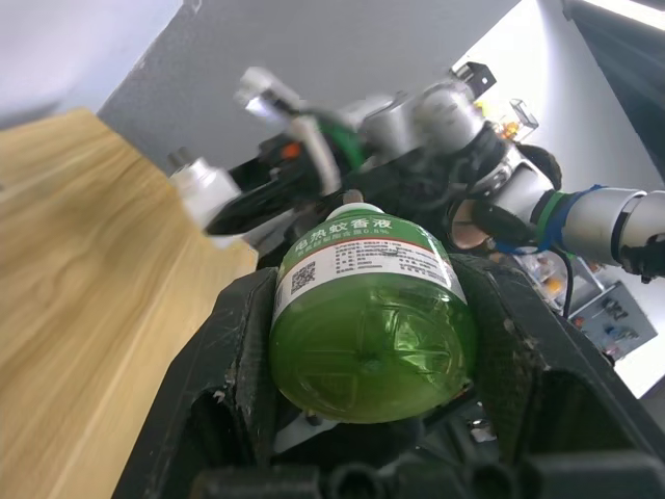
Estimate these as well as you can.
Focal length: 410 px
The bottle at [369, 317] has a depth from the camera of 7.1 cm.
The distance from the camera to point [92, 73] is 52.4 cm.
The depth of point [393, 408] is 8.0 cm.
